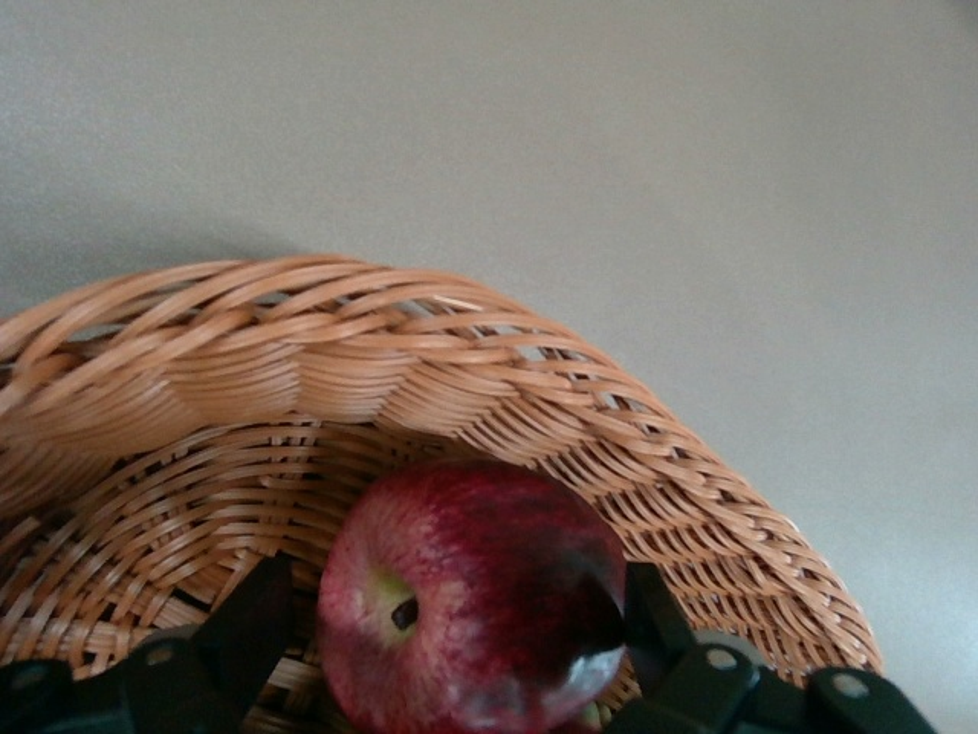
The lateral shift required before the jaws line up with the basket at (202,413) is 0.053 m left.
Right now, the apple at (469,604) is 0.037 m from the gripper tips.
